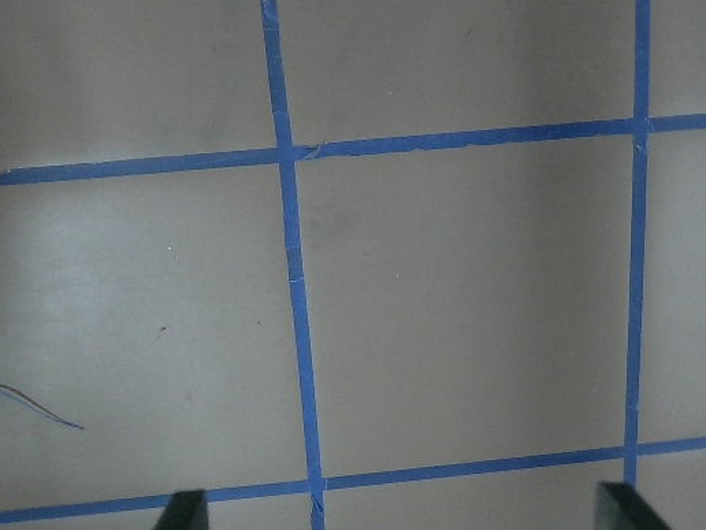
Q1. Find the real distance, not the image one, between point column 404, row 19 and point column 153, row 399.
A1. 30.4 cm

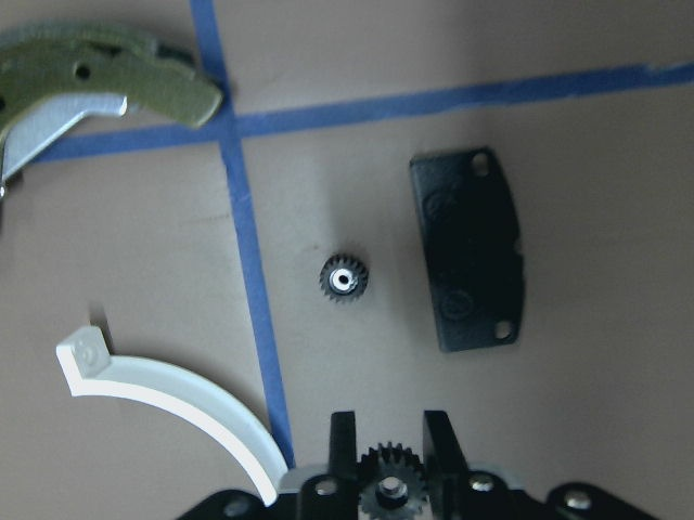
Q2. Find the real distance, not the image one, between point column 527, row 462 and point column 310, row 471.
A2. 16.5 cm

